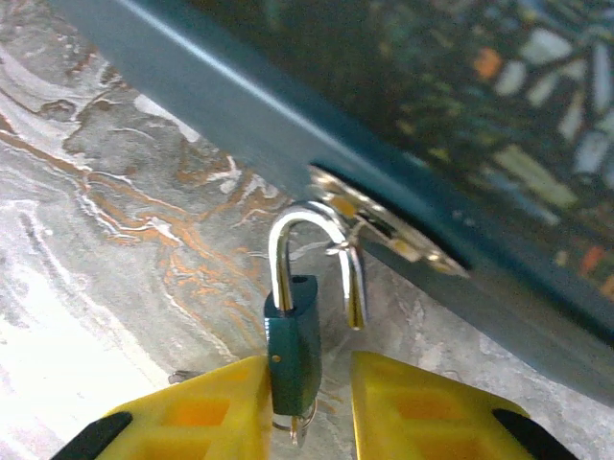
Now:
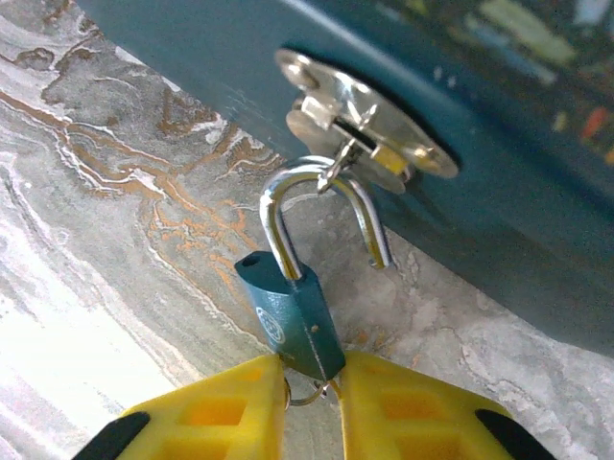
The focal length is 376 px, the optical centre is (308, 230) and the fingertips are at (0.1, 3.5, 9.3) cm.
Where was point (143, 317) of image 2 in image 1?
[159, 361]
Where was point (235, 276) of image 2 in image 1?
[248, 321]
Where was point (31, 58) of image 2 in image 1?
[53, 110]
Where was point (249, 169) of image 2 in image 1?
[262, 217]
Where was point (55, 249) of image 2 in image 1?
[74, 295]
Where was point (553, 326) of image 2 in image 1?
[552, 371]
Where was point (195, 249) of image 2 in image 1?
[210, 295]
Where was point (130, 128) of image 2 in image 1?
[148, 178]
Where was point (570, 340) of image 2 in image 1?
[569, 387]
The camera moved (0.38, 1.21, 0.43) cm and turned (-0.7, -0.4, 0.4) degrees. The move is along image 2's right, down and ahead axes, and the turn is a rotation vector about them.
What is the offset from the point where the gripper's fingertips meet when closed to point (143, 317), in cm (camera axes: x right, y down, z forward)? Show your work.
Same point in image 1: (159, 361)
Lens distortion: small
Without the rotation = (159, 361) rotated by (0.7, 0.4, -0.4) degrees = (164, 357)
Shift in y = 357 - 317 = 40 px
Pixels from centre = 357 - 230 = 127 px
Depth = (focal length * move down - pixels from centre * move ahead) / shift = (376 * 1.21 - 127 * 0.43) / 40 = (454.96 - 54.61) / 40 = 400.35 / 40 = 10.0 cm
Right of the camera = (x - centre x) * depth / focal length = (143 - 308) * 10.0 / 376 = -4.4 cm
Down from the camera = (y - centre y) * depth / focal length = (317 - 230) * 10.0 / 376 = 2.3 cm
From the fingertips = (right, down, depth) - fingertips = (-4.4, 2.3, 10.0) - (0.1, 3.5, 9.3) = (-4.5, -1.2, 0.7) cm
Is that point where the fingertips would close? maybe
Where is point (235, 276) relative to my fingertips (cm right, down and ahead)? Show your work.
Same point in image 1: (248, 321)
Lens distortion: small
Without the rotation = (248, 321) rotated by (0.7, 0.4, -0.4) degrees = (251, 316)
Shift in y = 316 - 276 = 40 px
Pixels from centre = 316 - 230 = 86 px
Depth = (focal length * move down - pixels from centre * move ahead) / shift = (376 * 1.21 - 86 * 0.43) / 40 = (454.96 - 36.98) / 40 = 417.98 / 40 = 10.4 cm
Right of the camera = (x - centre x) * depth / focal length = (235 - 308) * 10.4 / 376 = -2.0 cm
Down from the camera = (y - centre y) * depth / focal length = (276 - 230) * 10.4 / 376 = 1.3 cm
From the fingertips = (right, down, depth) - fingertips = (-2.0, 1.3, 10.4) - (0.1, 3.5, 9.3) = (-2.1, -2.2, 1.1) cm
Is that point where the fingertips would close? no
